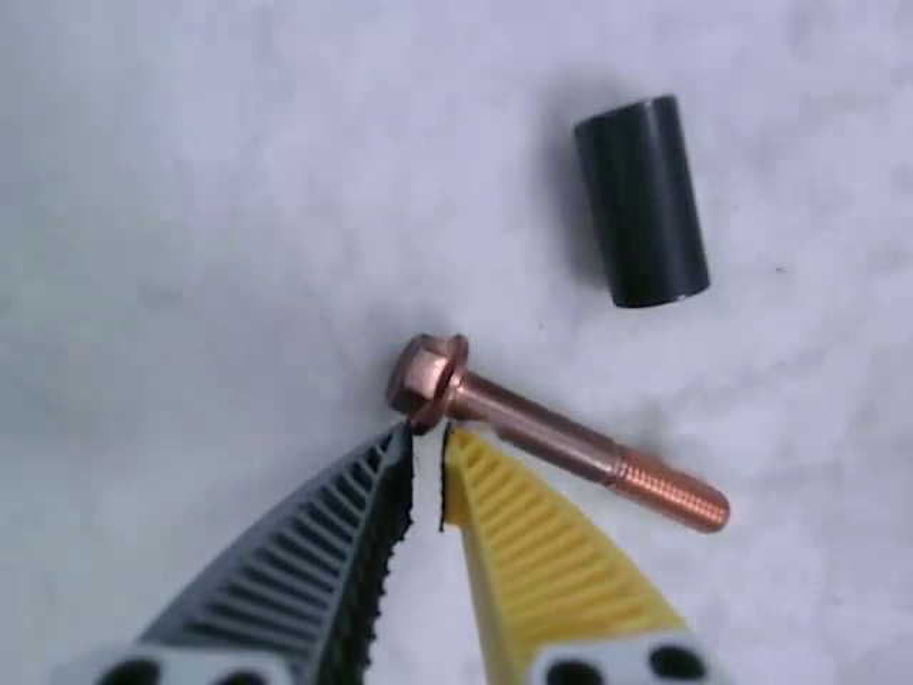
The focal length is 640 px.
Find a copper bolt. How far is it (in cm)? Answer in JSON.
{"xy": [549, 435], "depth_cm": 13.0}
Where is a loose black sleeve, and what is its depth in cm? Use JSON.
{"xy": [642, 200], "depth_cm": 11.6}
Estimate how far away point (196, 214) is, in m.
0.127
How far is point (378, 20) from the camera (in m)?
0.122
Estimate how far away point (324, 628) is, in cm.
8.1
